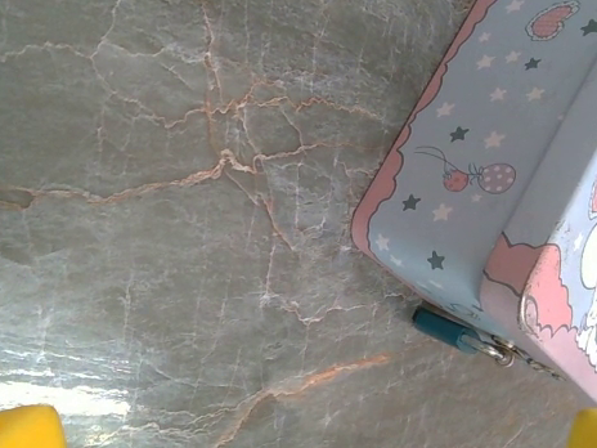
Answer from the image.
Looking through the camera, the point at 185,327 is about 163 mm away.
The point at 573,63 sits 165 mm from the camera.
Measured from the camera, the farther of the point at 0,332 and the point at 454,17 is the point at 454,17.
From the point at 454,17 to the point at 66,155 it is 157 mm.
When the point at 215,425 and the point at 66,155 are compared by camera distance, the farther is the point at 215,425.
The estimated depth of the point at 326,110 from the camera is 174 mm.
